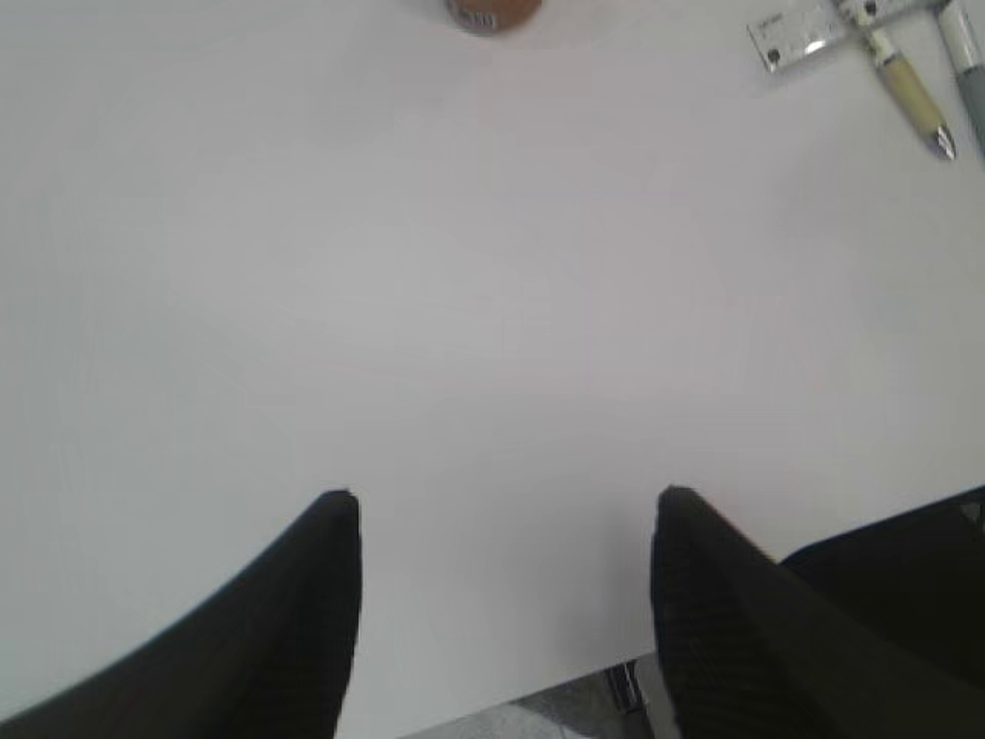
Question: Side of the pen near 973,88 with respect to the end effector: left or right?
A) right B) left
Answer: A)

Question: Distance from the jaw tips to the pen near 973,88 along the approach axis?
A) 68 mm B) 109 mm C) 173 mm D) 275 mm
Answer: D)

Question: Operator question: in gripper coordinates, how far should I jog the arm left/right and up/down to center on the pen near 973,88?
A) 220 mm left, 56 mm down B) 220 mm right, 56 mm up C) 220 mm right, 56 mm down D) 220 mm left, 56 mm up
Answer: B)

